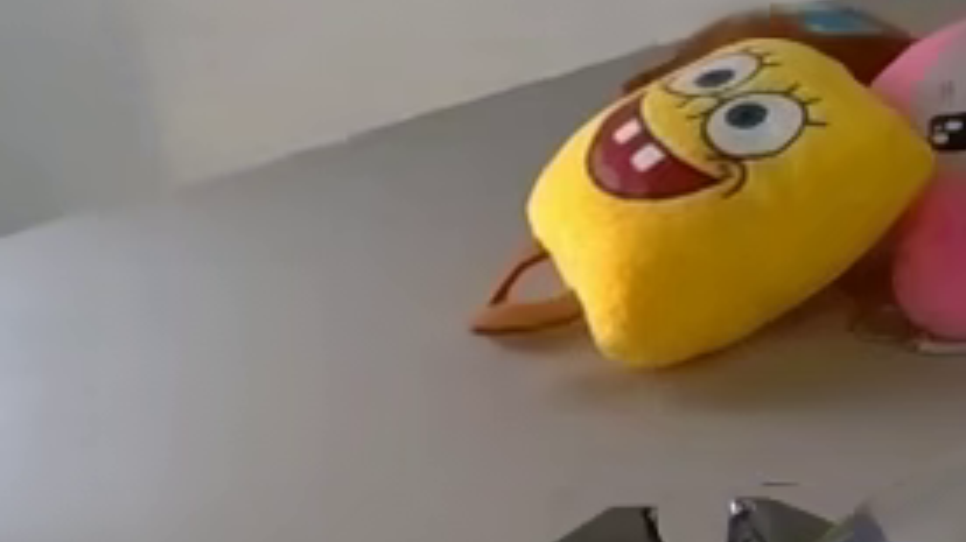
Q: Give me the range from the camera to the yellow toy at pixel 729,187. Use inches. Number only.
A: 12.4
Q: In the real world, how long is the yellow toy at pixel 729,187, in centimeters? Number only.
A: 11.1
